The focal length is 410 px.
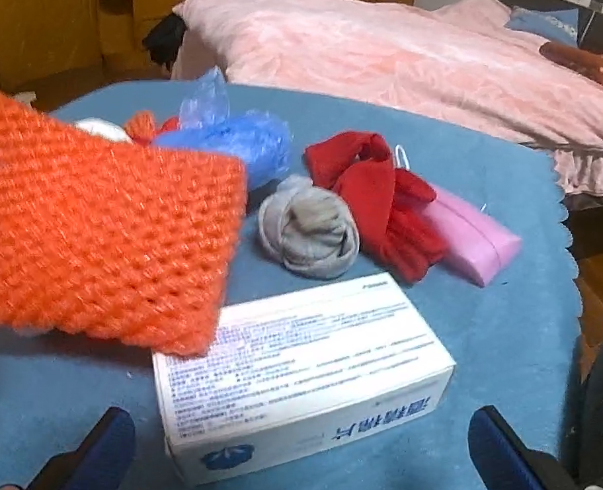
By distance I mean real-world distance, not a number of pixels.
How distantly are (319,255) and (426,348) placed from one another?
82mm

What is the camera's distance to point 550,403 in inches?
5.99

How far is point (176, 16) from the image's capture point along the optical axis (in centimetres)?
150.6

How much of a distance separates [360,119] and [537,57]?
1199 mm

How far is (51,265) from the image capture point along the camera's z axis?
130mm

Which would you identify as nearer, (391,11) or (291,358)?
(291,358)

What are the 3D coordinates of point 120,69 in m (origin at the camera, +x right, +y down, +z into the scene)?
(-1.371, -1.398, 2.704)

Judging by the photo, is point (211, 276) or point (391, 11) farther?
point (391, 11)

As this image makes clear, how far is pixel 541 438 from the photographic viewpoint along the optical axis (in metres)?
0.137

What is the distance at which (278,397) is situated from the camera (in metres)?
0.121

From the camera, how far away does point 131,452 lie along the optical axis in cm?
9.8

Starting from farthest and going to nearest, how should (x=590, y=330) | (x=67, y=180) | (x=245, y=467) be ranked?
(x=590, y=330)
(x=67, y=180)
(x=245, y=467)

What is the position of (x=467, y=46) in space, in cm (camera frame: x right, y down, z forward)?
(42.5, -53.1, 90.6)

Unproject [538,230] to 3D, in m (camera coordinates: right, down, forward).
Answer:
(0.181, -0.016, 0.273)

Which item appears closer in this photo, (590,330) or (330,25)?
(330,25)

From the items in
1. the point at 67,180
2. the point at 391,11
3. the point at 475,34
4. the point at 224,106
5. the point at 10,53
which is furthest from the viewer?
the point at 10,53

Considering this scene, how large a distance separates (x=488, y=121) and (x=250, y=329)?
0.683 meters

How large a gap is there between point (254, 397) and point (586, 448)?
0.133m

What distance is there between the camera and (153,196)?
151 mm

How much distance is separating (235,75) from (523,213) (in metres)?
0.469

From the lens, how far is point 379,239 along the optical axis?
0.222 m

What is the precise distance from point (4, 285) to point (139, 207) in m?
0.063

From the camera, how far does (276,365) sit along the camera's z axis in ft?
0.432
